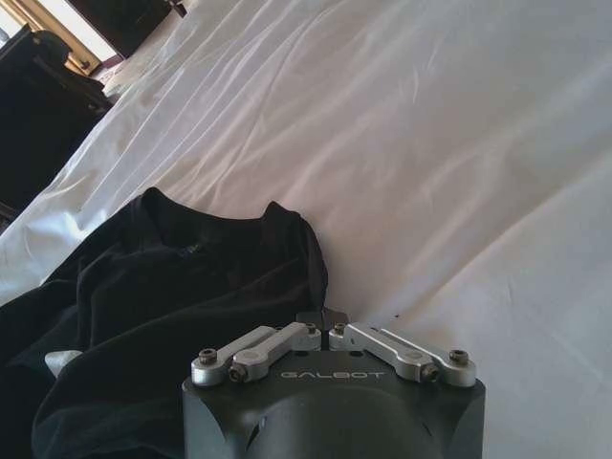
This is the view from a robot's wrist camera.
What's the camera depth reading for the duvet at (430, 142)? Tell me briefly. I'd estimate 26.7 centimeters.
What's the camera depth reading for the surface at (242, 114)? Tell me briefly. The surface at (242, 114) sits about 43.0 centimeters away.
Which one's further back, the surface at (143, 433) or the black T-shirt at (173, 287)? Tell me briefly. The black T-shirt at (173, 287), I'd say.
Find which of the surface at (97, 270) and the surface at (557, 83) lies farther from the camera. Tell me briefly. The surface at (97, 270) is the farther one.
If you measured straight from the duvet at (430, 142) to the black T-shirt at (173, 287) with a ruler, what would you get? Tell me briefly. I get 22.1 centimeters.
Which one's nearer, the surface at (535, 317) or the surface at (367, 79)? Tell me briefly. Looks like the surface at (535, 317).
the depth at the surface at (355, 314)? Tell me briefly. Somewhere near 23.0 centimeters.
